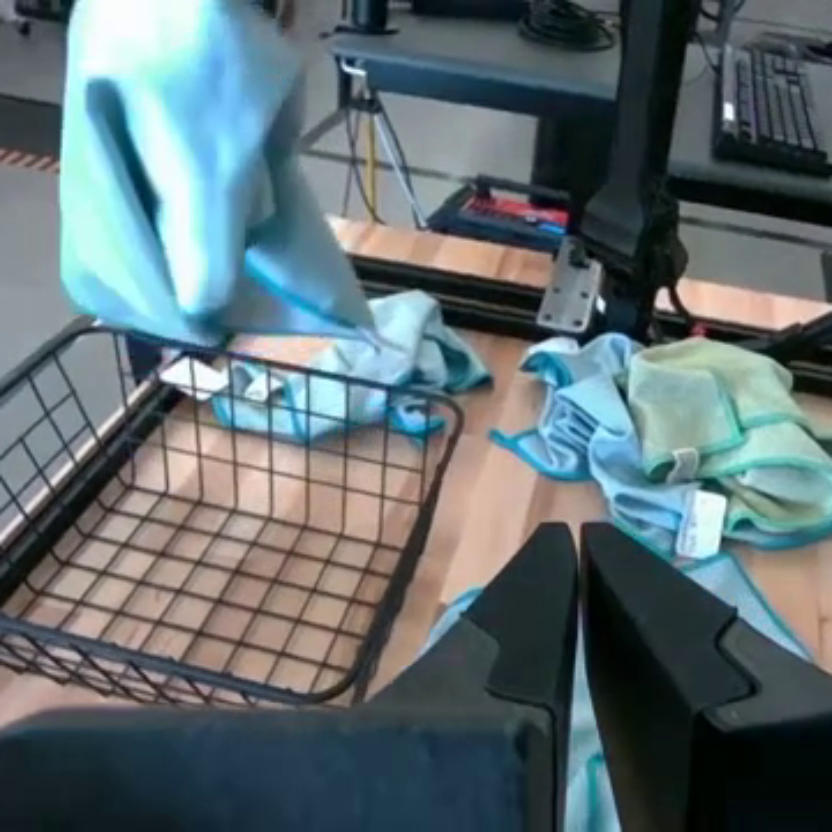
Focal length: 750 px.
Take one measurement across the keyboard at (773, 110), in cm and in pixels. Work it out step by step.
Actual size ≈ 14.7 cm
Endpoints: (715, 103), (813, 116)
Size in the image = √((813 - 715)² + (116 - 103)²) = 99 px
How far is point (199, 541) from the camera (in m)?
0.538
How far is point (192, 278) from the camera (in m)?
0.303
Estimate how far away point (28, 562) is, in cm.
50.4
